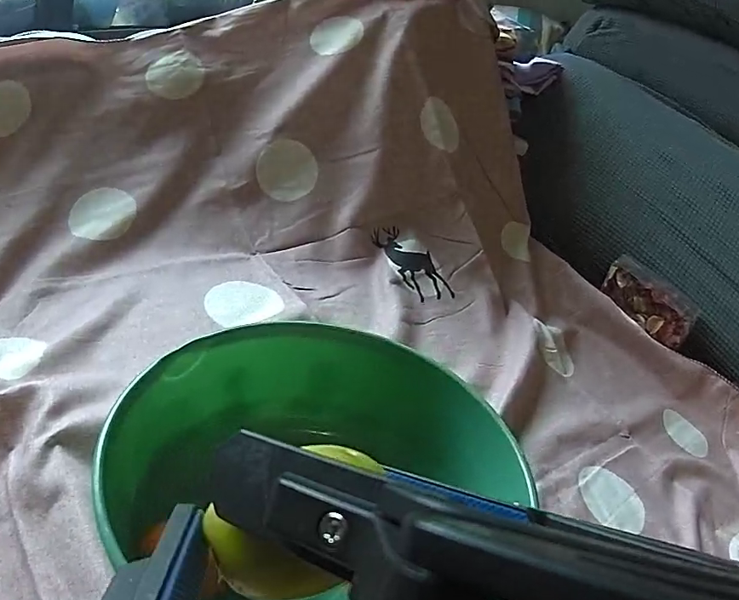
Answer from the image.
Q: Please tell me the depth of the mango located at [263, 564] as seen from the camera. (in inches) A rough figure will do.
A: 4in.
Q: whether point [77, 434] is farther from the viewer than point [274, 396]
A: No.
Q: What's the z-distance of point [203, 465] from the camera? (in inches) A rough figure will do.
A: 11in.
Q: The mango located at [263, 564] is how far from point [196, 477]? (in inches) A rough figure will do.
A: 8in.
Q: Report the point-to-point distance between point [41, 369] and point [203, 465]. (in inches) A rough figure will do.
A: 6in.
Q: Estimate the distance between the camera and the bowl located at [174, 411]. (in inches) A rough figure will do.
A: 10in.
Q: Give me the depth of point [604, 447]. (in inches) A rough figure will do.
A: 16in.
